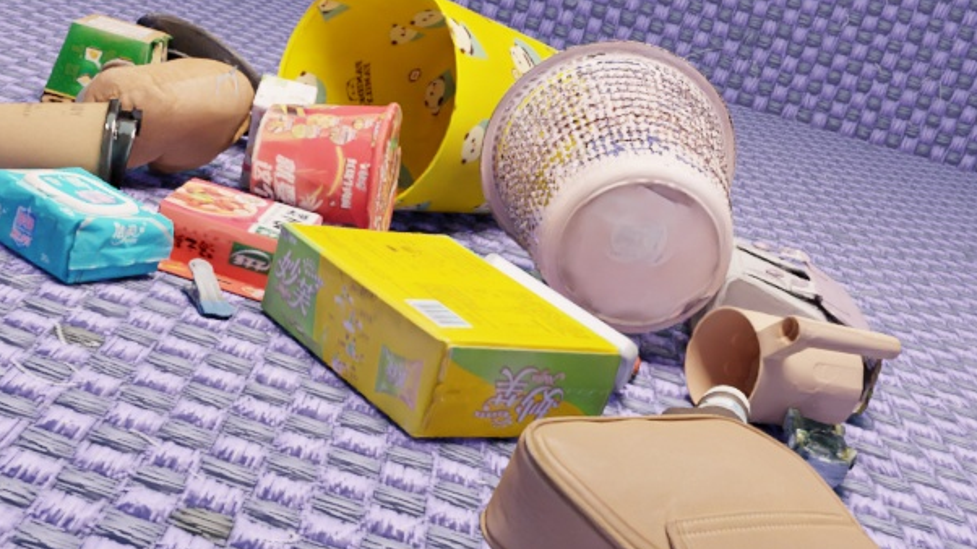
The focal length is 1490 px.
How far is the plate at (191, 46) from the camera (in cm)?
152.7
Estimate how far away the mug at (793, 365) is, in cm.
110.7
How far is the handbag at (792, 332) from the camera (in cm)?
127.3
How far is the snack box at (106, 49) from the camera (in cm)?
145.3
